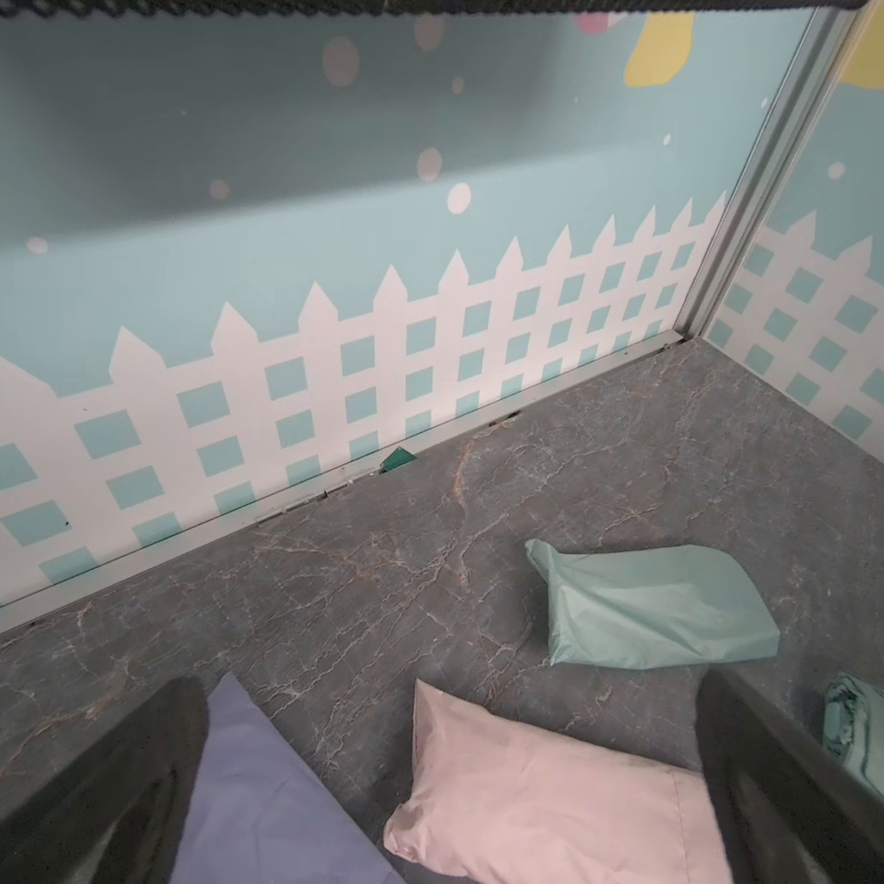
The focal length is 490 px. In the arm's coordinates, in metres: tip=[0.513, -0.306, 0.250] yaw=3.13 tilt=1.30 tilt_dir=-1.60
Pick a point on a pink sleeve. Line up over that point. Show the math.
Pink sleeve: at (537, 797)
Where the gripper would land: below the image
Offset right in the image ≈ 0.066 m
Offset up in the image ≈ 0.032 m
Image right, in the arm's axes = (cos(yaw), sin(yaw)) = (cos(3.13), sin(3.13)) = (-1.000, 0.012)
Image up, in the arm's axes = (-sin(yaw), cos(yaw)) = (-0.012, -1.000)
Move = offset right · image right + offset up · image up = 0.066 · (-1.000, 0.012) + 0.032 · (-0.012, -1.000) = (-0.066, -0.031) m
Target = tip + move = (0.513, -0.306) + (-0.066, -0.031) = (0.447, -0.337) m
Distance to move = √((-0.066)² + (-0.031)²) = 0.073 m
Lined up already (within 0.02 m)? 0.073 ≥ 0.02, so no
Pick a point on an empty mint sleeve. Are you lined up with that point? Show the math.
Empty mint sleeve: at (652, 604)
Where the gripper would land: below the image
Offset right in the image ≈ 0.165 m
Offset up in the image ≈ 0.144 m
Image right, in the arm's axes = (cos(yaw), sin(yaw)) = (cos(3.13), sin(3.13)) = (-1.000, 0.012)
Image up, in the arm's axes = (-sin(yaw), cos(yaw)) = (-0.012, -1.000)
Move = offset right · image right + offset up · image up = 0.165 · (-1.000, 0.012) + 0.144 · (-0.012, -1.000) = (-0.167, -0.142) m
Target = tip + move = (0.513, -0.306) + (-0.167, -0.142) = (0.346, -0.448) m
Distance to move = √((-0.167)² + (-0.142)²) = 0.219 m
Lined up (within 0.02 m)? 0.219 ≥ 0.02, so no
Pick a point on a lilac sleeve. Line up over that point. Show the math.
Lilac sleeve: at (252, 789)
Where the gripper would land: below the image
Offset right in the image ≈ -0.081 m
Offset up in the image ≈ 0.034 m
Image right, in the arm's axes = (cos(yaw), sin(yaw)) = (cos(3.13), sin(3.13)) = (-1.000, 0.012)
Image up, in the arm's axes = (-sin(yaw), cos(yaw)) = (-0.012, -1.000)
Move = offset right · image right + offset up · image up = -0.081 · (-1.000, 0.012) + 0.034 · (-0.012, -1.000) = (0.081, -0.035) m
Target = tip + move = (0.513, -0.306) + (0.081, -0.035) = (0.594, -0.341) m
Distance to move = √(0.081² + (-0.035)²) = 0.088 m
Lined up already (within 0.02 m)? 0.088 ≥ 0.02, so no
